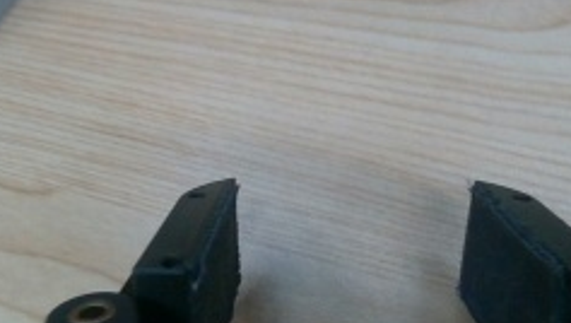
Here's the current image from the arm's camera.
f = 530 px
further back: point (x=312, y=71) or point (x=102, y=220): Point (x=312, y=71)
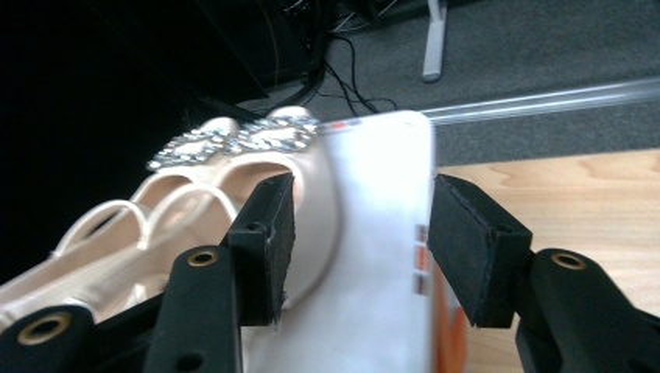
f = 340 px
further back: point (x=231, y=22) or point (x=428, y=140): Point (x=231, y=22)
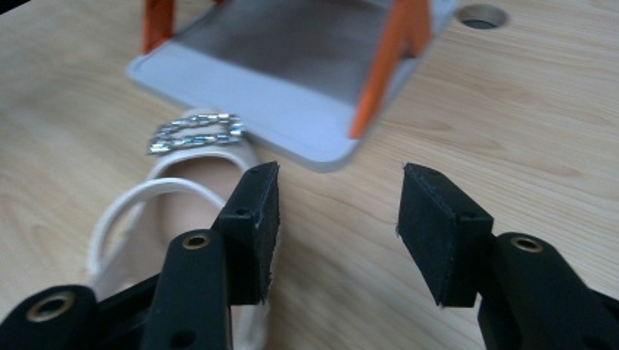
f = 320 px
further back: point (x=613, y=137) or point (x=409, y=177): Point (x=613, y=137)
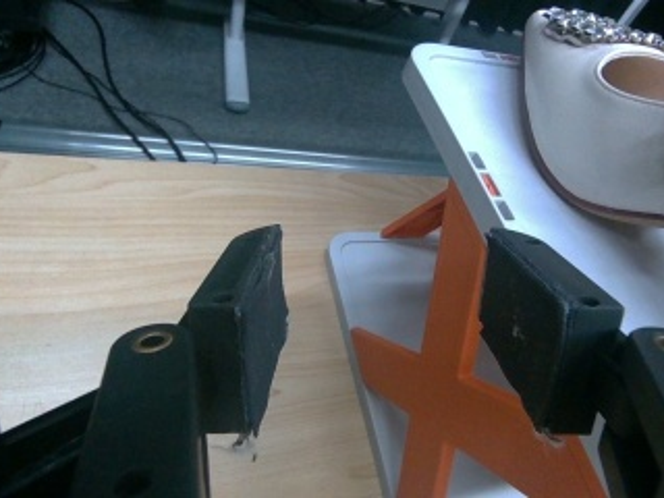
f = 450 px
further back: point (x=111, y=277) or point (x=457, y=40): Point (x=457, y=40)
